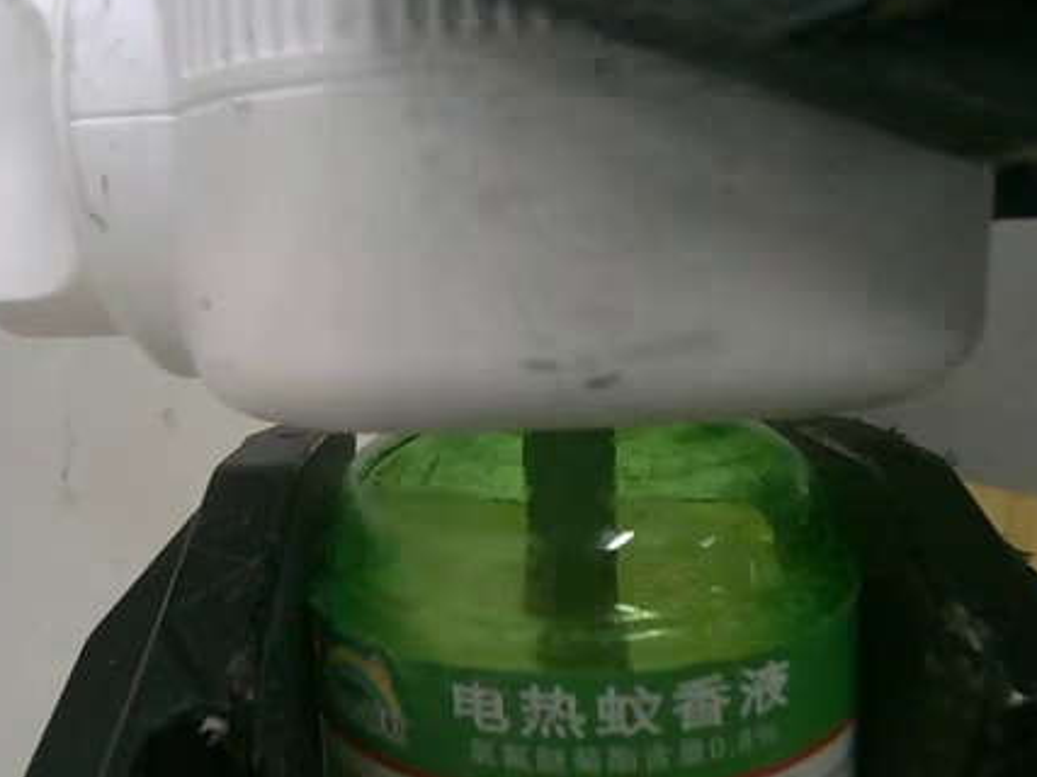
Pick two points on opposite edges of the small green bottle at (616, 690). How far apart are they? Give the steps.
True size ≈ 3.7 cm
Endpoints: (320, 702), (856, 681)
Size in the image = sqrt((856 - 320)^2 + (702 - 681)^2) = 536 px
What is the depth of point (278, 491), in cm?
7.1
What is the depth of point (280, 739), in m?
0.062
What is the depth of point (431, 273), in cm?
5.0
